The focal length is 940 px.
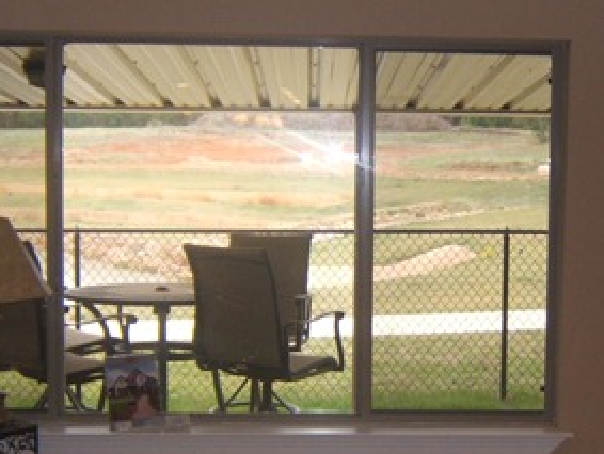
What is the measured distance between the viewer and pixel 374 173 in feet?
12.3

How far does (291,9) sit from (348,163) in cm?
62

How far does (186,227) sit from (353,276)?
2.28ft

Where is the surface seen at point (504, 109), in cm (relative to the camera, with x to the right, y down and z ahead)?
(81, -47, 374)

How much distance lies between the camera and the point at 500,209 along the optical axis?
376 centimetres

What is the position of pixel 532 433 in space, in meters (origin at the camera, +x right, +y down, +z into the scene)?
(0.89, 0.80, 3.54)

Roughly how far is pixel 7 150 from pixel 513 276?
2070mm

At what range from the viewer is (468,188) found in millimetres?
3762

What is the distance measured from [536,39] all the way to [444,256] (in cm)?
93

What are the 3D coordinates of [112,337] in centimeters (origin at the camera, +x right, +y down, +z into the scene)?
(-77, 46, 394)

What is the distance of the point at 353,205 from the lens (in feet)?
12.4

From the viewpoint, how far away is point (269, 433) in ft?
11.9

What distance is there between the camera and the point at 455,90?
3.76m

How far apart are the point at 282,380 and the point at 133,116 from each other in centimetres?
120

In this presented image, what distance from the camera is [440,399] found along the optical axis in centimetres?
379

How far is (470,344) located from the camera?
3841 millimetres

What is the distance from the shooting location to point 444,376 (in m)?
3.84

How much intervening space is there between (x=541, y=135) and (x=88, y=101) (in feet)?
5.89
